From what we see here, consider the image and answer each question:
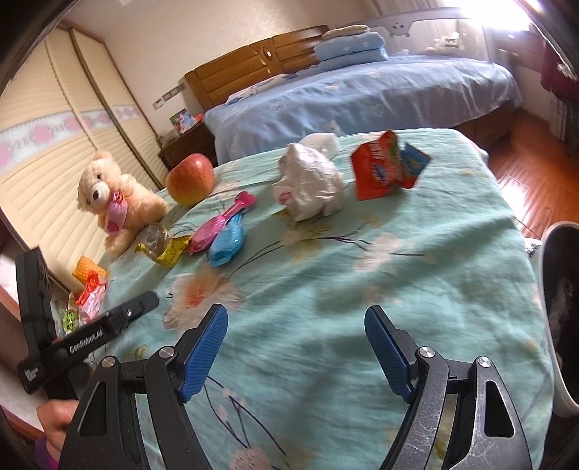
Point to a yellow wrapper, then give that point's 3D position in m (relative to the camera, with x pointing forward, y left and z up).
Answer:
(167,250), at (0.233, 0.150, -0.002)

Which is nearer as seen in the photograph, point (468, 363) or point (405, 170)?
point (468, 363)

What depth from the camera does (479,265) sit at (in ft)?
0.383

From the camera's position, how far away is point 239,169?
1.242 ft

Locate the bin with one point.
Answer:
(561, 318)

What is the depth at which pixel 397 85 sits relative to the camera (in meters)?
0.449

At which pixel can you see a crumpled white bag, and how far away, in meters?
[311,183], 0.186 meters

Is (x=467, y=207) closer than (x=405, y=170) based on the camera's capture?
Yes

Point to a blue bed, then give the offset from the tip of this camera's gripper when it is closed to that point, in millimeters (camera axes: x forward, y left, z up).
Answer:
[362,98], offset (313, -167, 408)

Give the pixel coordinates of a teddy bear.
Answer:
[116,203]

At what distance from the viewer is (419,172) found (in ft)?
0.577

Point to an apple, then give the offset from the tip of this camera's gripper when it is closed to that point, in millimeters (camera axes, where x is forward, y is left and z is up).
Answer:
[190, 179], offset (191, 168, 147)

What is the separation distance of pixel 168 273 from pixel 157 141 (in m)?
2.329

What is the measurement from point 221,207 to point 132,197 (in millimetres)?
241

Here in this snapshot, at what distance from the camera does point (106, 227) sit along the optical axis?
34.8 centimetres

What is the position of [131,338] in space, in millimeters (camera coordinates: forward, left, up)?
(199, 196, -109)

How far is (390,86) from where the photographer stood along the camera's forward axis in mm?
448

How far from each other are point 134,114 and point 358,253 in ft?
7.862

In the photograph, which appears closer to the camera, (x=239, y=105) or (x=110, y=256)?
(x=110, y=256)

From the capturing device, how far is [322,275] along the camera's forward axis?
166 millimetres

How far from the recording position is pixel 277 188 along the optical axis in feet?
0.755

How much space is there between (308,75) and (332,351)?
1.899 metres

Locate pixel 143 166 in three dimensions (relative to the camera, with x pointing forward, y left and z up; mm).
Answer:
(1371, 1186, 643)
